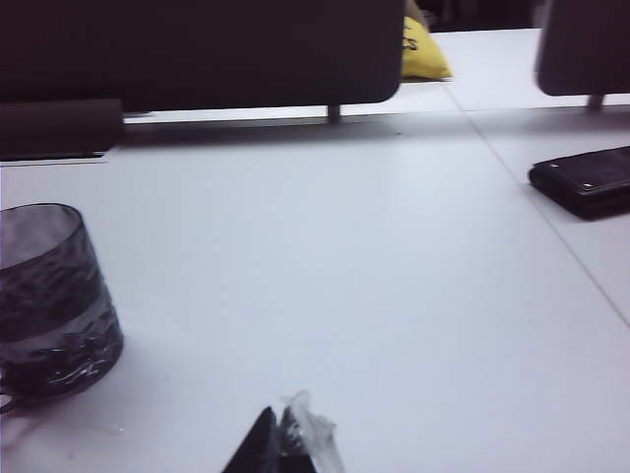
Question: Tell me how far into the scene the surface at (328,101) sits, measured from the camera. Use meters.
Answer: 0.676 m.

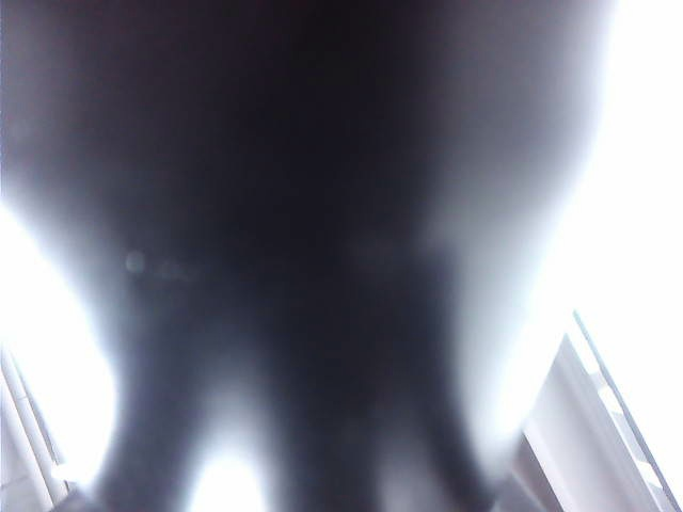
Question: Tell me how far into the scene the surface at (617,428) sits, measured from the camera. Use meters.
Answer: 0.387 m.

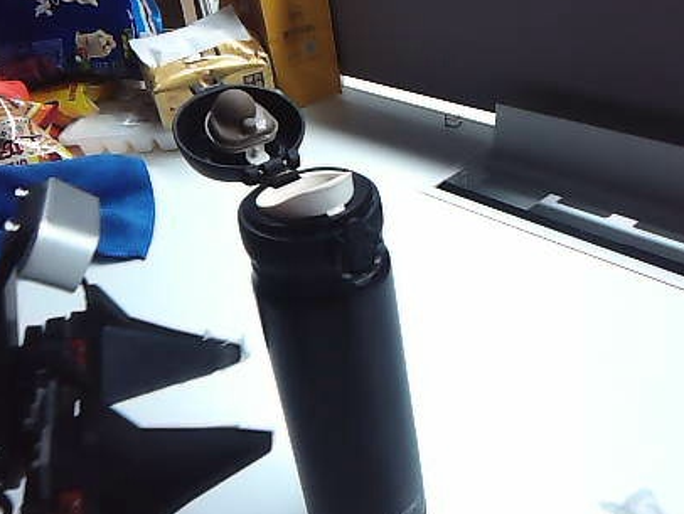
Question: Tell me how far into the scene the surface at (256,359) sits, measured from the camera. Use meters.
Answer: 0.560 m.

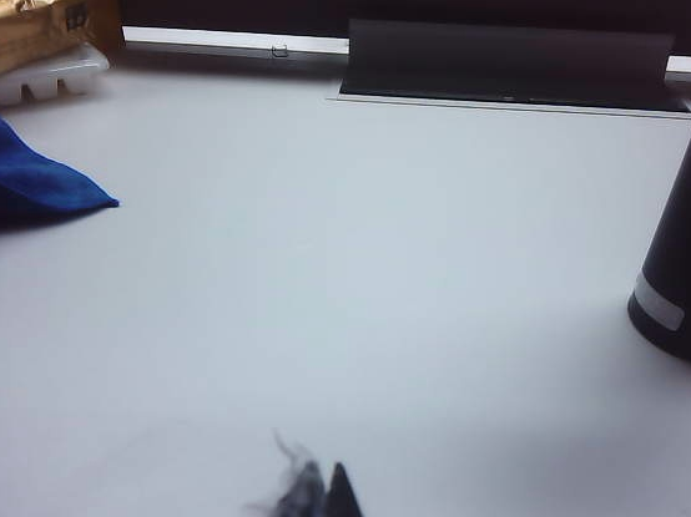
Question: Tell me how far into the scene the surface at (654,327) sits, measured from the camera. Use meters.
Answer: 0.296 m.

